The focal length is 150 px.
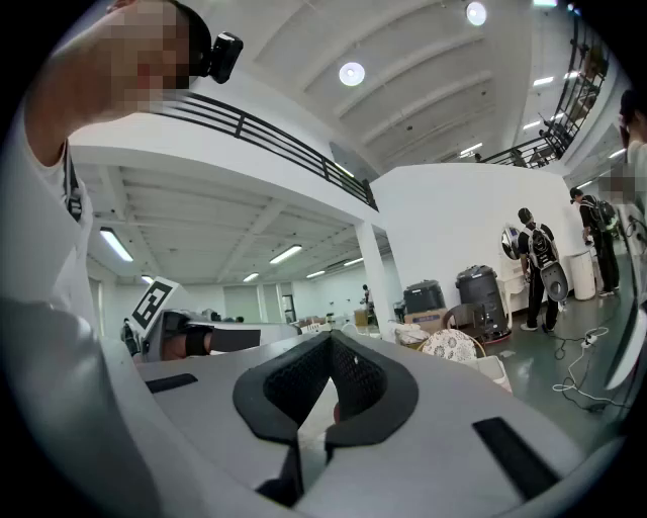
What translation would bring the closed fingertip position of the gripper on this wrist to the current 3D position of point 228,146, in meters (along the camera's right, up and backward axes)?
(-0.885, 1.051, -0.930)

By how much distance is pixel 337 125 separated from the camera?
3.52 m

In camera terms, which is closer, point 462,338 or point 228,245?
point 462,338

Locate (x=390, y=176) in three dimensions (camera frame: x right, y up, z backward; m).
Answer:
(1.415, 1.875, -3.130)

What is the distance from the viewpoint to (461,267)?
2104 mm

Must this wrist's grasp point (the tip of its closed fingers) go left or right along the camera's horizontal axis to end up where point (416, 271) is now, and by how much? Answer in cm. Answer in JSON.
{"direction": "right", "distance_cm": 165.1}

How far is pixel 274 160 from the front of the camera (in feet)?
4.64

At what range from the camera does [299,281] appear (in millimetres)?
5942

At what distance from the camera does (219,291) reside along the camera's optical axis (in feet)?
15.78

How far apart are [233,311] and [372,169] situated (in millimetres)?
6973

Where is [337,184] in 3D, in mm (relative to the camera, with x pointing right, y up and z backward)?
(136, 1235, -2418)

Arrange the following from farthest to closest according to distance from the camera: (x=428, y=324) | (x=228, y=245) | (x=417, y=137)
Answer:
(x=417, y=137) → (x=228, y=245) → (x=428, y=324)

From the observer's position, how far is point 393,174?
10.113 ft

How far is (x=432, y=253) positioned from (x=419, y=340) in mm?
1703

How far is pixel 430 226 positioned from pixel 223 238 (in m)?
3.83

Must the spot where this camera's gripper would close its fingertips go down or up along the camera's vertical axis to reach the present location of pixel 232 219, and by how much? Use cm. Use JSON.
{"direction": "up", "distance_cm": 64.2}

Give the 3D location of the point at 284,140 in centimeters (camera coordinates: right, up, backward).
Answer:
(-68.3, 181.4, -195.7)

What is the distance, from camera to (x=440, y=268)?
92.64 inches

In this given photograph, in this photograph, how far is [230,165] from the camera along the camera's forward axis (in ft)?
3.35

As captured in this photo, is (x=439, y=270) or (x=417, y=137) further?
(x=417, y=137)

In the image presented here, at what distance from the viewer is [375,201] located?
339.1cm

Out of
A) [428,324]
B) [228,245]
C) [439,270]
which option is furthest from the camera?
[228,245]

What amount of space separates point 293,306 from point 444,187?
575.8 centimetres

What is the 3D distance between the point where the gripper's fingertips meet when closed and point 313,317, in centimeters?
607.9

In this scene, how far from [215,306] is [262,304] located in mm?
1702

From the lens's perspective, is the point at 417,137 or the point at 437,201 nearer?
the point at 437,201

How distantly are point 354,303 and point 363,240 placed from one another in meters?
3.52
